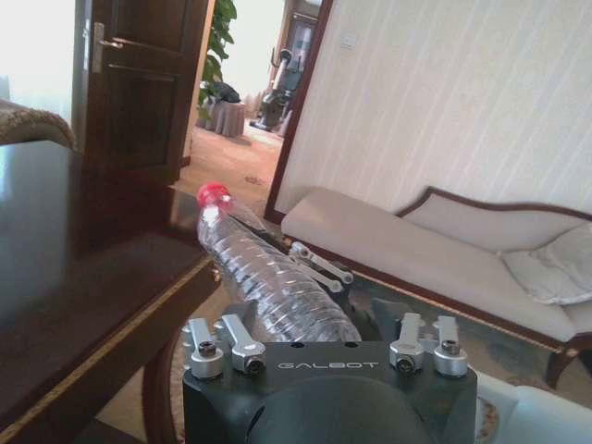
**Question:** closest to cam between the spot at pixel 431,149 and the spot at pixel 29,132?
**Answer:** The spot at pixel 29,132 is in front.

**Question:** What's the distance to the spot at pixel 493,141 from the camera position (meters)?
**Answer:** 2.06 m, roughly.

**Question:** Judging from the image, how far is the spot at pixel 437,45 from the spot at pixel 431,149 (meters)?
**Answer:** About 0.56 m apart.

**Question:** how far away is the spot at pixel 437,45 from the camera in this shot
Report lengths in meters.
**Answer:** About 1.96 m from the camera.

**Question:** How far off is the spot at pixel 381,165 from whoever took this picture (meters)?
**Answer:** The camera is 2.25 m from the spot at pixel 381,165.

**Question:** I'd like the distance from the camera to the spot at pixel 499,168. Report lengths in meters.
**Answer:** Approximately 2.09 m.

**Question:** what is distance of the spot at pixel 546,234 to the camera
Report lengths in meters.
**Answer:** About 2.11 m from the camera.

